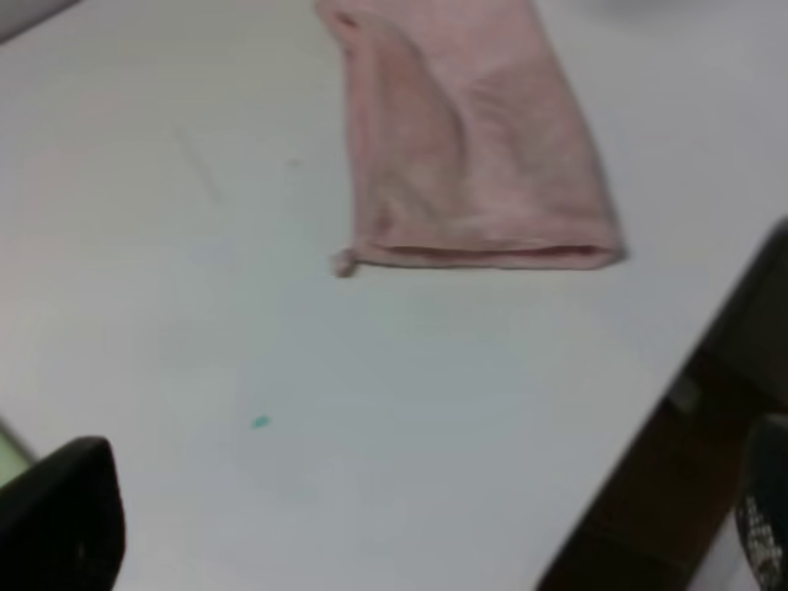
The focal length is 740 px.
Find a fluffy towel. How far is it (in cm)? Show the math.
Location: (474, 159)
Endpoints: (350, 137), (586, 130)
Size in the image = sqrt((586 - 350)^2 + (137 - 130)^2) = 236 px
Physical size ≈ 16.7 cm
Distance = focal length * physical size / size in the image = 740 * 16.7 / 236 = 52.4 cm
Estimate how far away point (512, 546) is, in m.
0.386
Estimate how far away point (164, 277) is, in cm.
48.0
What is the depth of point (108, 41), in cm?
61.8
